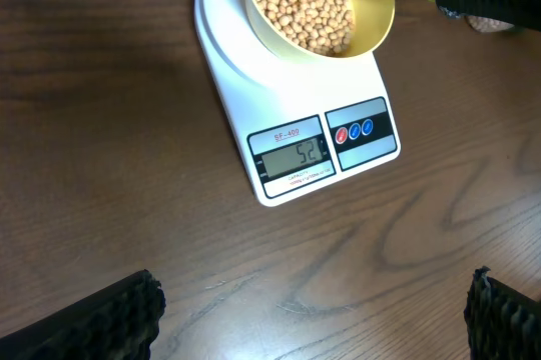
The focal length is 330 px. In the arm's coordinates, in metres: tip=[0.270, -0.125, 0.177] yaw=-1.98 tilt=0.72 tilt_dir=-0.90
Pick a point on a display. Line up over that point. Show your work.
Display: pixel (300, 154)
Spot straight below the gripper: (228, 254)
Offset right in the image ≈ 0.053 m
Offset up in the image ≈ 0.084 m
Image right, in the arm's axes = (cos(yaw), sin(yaw)) = (cos(-1.98), sin(-1.98)) = (-0.398, -0.917)
Image up, in the arm's axes = (-sin(yaw), cos(yaw)) = (0.917, -0.398)
Move = offset right * image right + offset up * image up = 0.053 * (-0.398, -0.917) + 0.084 * (0.917, -0.398) = (0.056, -0.082) m
New position = tip + move = (0.270, -0.125) + (0.056, -0.082) = (0.326, -0.207) m
Distance to move = sqrt(0.056^2 + (-0.082)^2) = 0.099 m
Lined up before the move (within 0.02 m)? 0.099 >= 0.02, so no
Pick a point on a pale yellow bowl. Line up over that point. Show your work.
Pale yellow bowl: pixel (373, 24)
Spot straight below the gripper: (228, 254)
Offset right in the image ≈ 0.096 m
Offset up in the image ≈ 0.186 m
Image right, in the arm's axes = (cos(yaw), sin(yaw)) = (cos(-1.98), sin(-1.98)) = (-0.398, -0.917)
Image up, in the arm's axes = (-sin(yaw), cos(yaw)) = (0.917, -0.398)
Move = offset right * image right + offset up * image up = 0.096 * (-0.398, -0.917) + 0.186 * (0.917, -0.398) = (0.132, -0.162) m
New position = tip + move = (0.270, -0.125) + (0.132, -0.162) = (0.402, -0.287) m
Distance to move = sqrt(0.132^2 + (-0.162)^2) = 0.209 m
Lined up before the move (within 0.02 m)? 0.209 >= 0.02, so no
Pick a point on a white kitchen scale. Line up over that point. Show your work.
White kitchen scale: pixel (309, 111)
Spot straight below the gripper: (228, 254)
Offset right in the image ≈ 0.059 m
Offset up in the image ≈ 0.121 m
Image right, in the arm's axes = (cos(yaw), sin(yaw)) = (cos(-1.98), sin(-1.98)) = (-0.398, -0.917)
Image up, in the arm's axes = (-sin(yaw), cos(yaw)) = (0.917, -0.398)
Move = offset right * image right + offset up * image up = 0.059 * (-0.398, -0.917) + 0.121 * (0.917, -0.398) = (0.087, -0.102) m
New position = tip + move = (0.270, -0.125) + (0.087, -0.102) = (0.357, -0.227) m
Distance to move = sqrt(0.087^2 + (-0.102)^2) = 0.134 m
Lined up before the move (within 0.02 m)? 0.134 >= 0.02, so no
